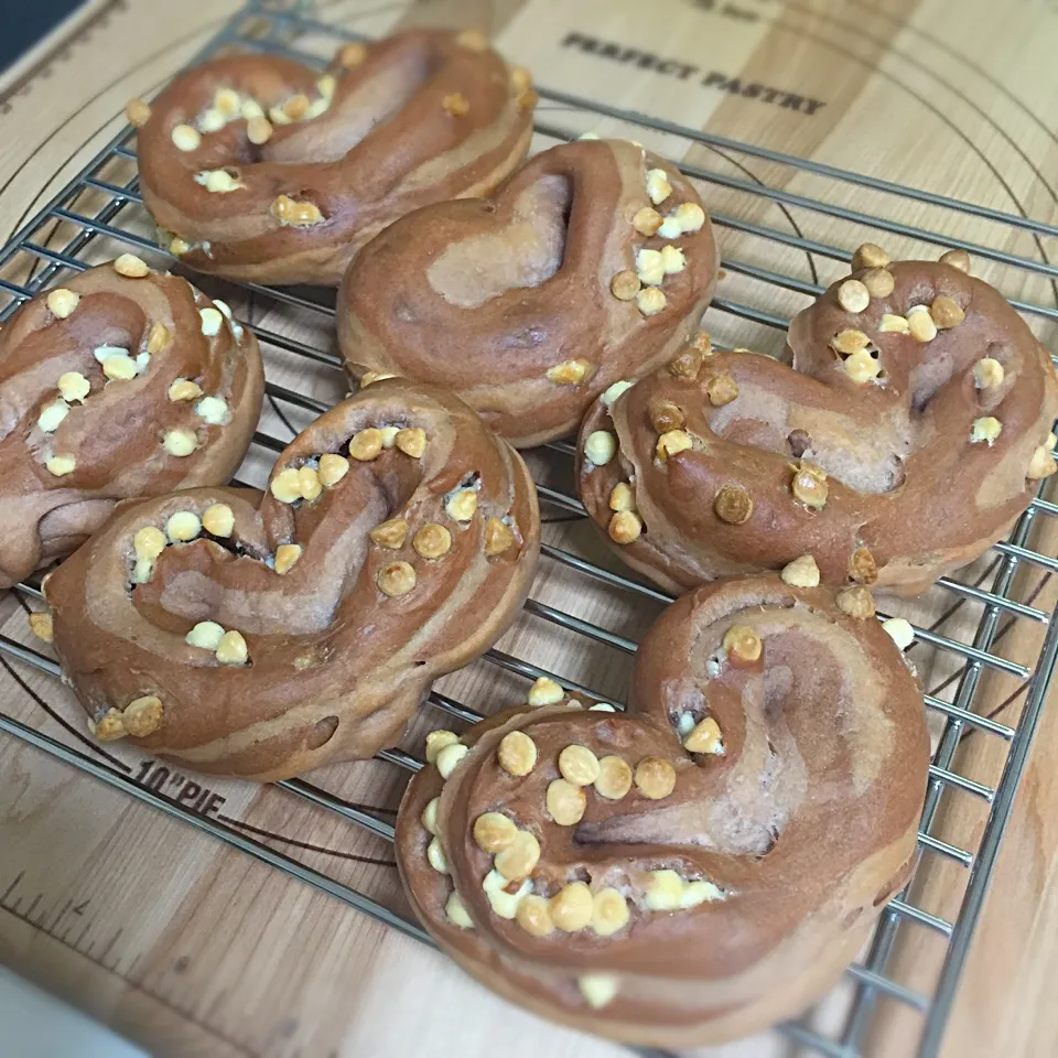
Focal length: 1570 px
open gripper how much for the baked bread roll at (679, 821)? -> 10.5 cm.
